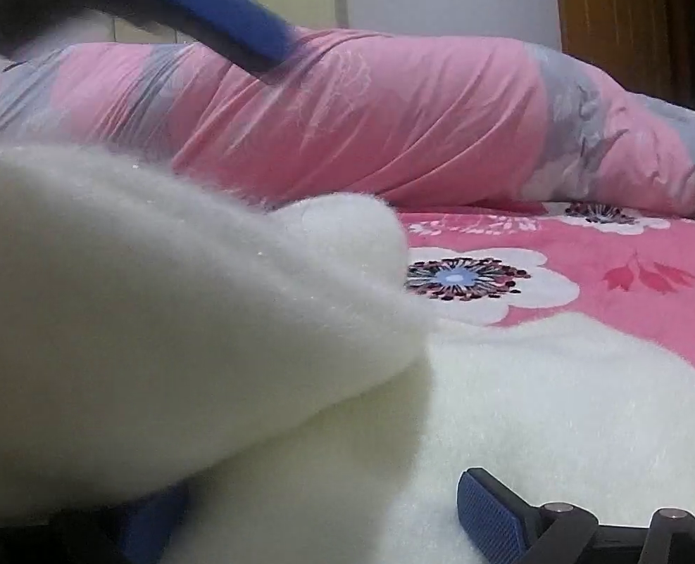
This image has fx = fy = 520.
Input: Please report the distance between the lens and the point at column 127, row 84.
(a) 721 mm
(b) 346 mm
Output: a
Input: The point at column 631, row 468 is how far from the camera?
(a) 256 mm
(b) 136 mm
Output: b
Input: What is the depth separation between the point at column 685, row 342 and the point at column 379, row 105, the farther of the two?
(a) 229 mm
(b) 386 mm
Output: b
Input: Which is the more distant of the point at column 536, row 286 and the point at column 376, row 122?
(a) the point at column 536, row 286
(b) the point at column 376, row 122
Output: b
